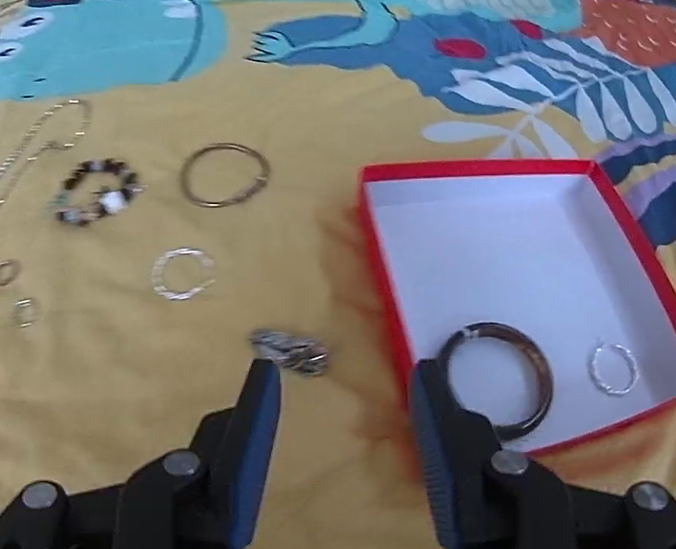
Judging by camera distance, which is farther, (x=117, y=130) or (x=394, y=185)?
(x=117, y=130)

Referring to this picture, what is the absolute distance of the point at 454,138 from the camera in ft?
1.318

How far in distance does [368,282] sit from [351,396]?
0.079 m

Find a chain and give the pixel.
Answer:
[20, 166]

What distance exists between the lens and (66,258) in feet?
1.001

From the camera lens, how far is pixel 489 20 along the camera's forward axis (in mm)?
557

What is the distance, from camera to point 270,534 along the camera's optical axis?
0.215m

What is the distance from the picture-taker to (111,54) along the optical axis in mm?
458

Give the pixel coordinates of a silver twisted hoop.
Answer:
(615,370)

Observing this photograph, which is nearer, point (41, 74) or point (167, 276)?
point (167, 276)

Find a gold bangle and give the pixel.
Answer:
(225, 176)

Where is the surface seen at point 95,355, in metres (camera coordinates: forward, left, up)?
(0.265, 0.148, -0.051)

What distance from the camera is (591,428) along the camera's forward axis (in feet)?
0.853

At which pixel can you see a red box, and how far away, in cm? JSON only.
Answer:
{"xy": [650, 252], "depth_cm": 30.1}

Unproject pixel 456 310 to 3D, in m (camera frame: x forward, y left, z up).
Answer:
(0.304, -0.076, -0.023)

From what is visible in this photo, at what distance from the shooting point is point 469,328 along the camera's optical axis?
290 mm

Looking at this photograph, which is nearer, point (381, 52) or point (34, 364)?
point (34, 364)

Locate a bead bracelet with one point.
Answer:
[96,191]

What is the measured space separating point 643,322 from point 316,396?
0.789ft

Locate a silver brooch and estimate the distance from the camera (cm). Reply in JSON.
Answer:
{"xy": [292, 352], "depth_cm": 27.9}

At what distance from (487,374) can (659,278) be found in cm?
15.3

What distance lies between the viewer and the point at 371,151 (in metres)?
0.386

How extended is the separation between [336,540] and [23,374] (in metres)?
0.209
